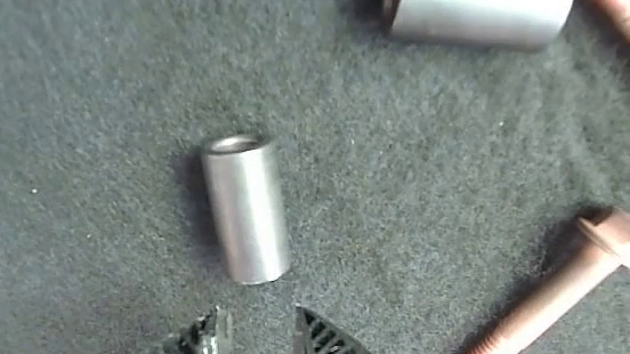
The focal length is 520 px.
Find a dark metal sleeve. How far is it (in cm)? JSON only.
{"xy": [517, 9], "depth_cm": 10.7}
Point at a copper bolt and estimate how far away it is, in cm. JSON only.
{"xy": [605, 250], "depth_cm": 14.3}
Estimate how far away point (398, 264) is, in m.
0.151
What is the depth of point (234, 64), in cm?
12.4
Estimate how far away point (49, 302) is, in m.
0.158
